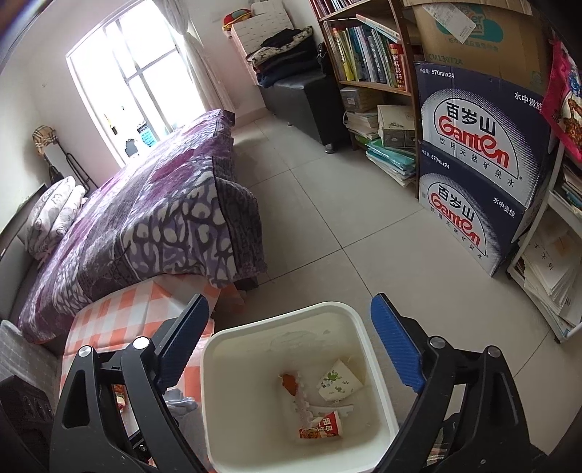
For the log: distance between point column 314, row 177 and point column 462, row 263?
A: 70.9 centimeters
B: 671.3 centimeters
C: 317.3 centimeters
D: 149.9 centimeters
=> A
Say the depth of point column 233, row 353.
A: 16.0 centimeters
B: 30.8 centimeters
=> B
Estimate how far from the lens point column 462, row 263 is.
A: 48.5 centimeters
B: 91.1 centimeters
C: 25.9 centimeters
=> A
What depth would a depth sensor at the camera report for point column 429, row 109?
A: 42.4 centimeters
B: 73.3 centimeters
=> A
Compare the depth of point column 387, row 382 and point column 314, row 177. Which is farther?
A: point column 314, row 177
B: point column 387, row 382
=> A
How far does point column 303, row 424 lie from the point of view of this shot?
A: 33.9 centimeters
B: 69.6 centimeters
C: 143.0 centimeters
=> A
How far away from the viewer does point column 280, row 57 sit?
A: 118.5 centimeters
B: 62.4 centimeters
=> A
